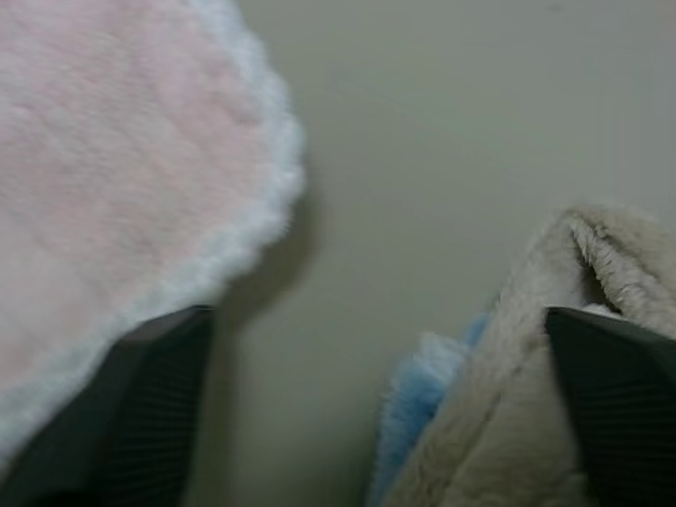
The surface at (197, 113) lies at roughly 4.1in from the camera.
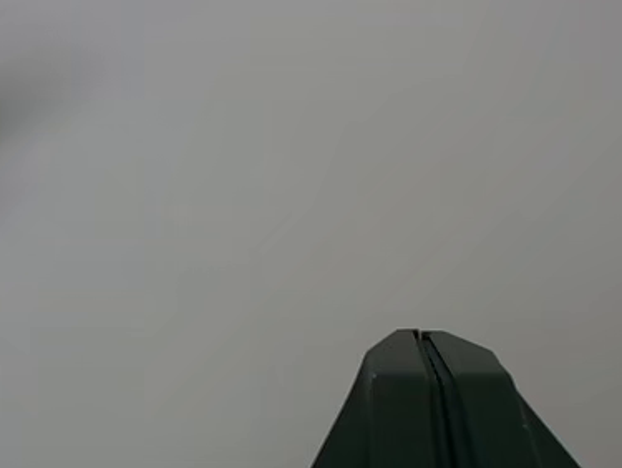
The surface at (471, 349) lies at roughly 3.2in from the camera.
